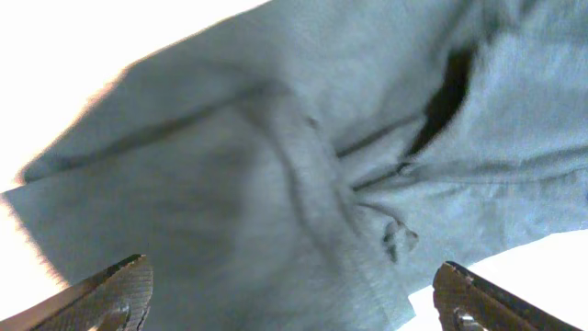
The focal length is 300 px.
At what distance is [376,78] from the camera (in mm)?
189

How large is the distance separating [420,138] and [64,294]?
19.5 cm

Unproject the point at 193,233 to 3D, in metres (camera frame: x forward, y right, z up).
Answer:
(0.172, -0.059, -0.039)

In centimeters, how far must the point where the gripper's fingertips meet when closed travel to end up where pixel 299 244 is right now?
8.1

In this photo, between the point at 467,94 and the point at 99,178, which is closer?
the point at 99,178

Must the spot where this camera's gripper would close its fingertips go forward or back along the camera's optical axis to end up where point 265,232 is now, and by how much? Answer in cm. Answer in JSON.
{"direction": "forward", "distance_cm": 7.6}

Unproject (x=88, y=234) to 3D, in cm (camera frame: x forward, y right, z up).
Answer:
(17.2, -12.0, -4.0)

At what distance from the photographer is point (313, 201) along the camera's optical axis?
17.4 cm

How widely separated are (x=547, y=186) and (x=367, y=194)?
0.15 metres

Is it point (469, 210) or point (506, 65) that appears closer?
point (506, 65)

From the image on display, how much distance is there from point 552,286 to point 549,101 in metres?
0.17

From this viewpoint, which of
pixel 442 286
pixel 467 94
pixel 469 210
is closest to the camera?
pixel 442 286

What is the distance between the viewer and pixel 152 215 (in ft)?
0.56

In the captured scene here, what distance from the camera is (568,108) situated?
0.678ft

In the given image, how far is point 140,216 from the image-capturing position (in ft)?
0.56

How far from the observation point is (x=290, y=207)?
0.569 feet

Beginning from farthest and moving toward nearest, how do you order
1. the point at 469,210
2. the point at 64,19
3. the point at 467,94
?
the point at 469,210, the point at 467,94, the point at 64,19

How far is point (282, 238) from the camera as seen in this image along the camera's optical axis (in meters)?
0.18

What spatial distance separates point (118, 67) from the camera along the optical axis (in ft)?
0.54

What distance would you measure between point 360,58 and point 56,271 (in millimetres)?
225

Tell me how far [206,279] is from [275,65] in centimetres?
13.1

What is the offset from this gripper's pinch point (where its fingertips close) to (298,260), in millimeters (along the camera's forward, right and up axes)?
(79, 3, -22)

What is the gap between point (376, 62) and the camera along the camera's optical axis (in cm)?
18.6

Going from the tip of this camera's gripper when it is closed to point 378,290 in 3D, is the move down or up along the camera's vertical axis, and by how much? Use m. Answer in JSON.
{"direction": "down", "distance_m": 0.040}

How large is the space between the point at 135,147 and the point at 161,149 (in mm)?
17

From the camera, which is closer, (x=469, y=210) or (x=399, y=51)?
(x=399, y=51)

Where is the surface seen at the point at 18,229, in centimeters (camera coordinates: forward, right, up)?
(17.6, -16.5, -3.8)
